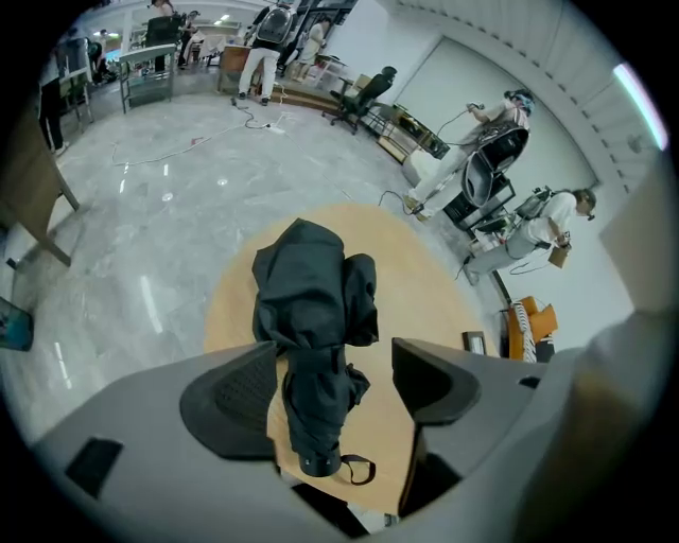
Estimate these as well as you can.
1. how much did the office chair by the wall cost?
can't tell from the photo
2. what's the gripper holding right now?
it doesn't look like it's holding anything, its jaws are apart over the table.
3. What distance is the spot at column 399, row 331 from the camera at?
22.6 cm
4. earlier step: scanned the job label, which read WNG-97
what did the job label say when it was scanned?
the job label said WNG-97.
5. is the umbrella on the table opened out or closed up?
it's closed up, with its fabric bunched loosely.
6. From this vantage point, how far off is the black folded umbrella at column 313, row 319?
10.0 cm
